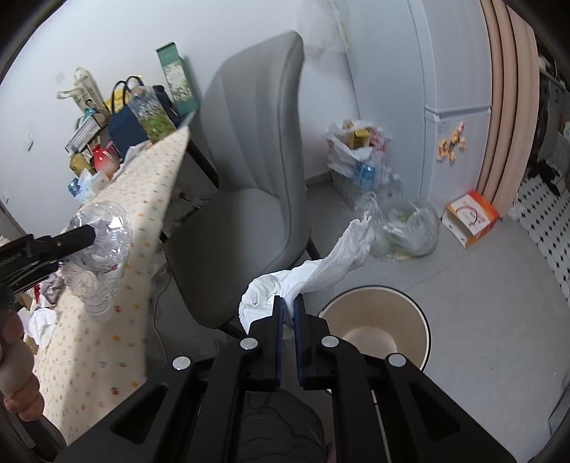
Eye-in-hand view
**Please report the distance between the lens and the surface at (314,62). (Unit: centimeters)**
75.8 centimeters

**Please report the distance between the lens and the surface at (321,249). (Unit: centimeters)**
102.9 centimeters

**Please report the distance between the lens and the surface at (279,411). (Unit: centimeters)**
24.6 centimeters

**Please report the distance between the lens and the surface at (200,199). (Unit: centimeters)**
118.8 centimeters

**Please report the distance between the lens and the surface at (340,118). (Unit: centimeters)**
99.7 centimeters

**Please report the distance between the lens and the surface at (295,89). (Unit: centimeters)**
31.3 centimeters

